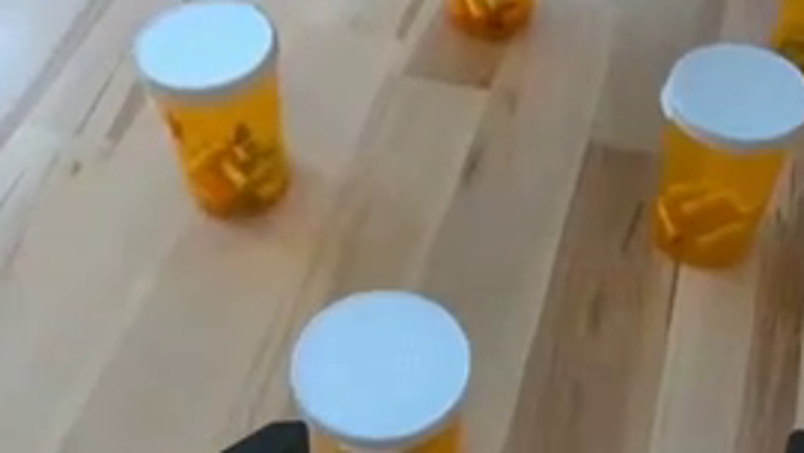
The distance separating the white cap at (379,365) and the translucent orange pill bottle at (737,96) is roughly 145 millimeters.
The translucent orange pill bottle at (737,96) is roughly 39 millimeters across.
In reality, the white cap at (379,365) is 43 millimeters wide.
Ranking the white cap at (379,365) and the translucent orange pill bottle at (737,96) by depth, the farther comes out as the translucent orange pill bottle.
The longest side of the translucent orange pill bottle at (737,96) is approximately 75 millimeters.
